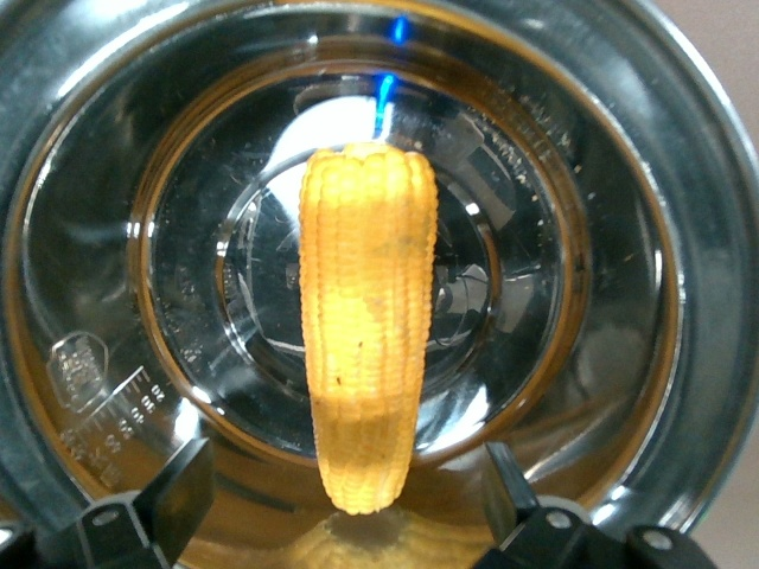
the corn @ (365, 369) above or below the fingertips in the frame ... Above.
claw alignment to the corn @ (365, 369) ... Right by 0.5 centimetres; up by 2.9 centimetres.
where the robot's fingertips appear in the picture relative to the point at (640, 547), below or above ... Above.
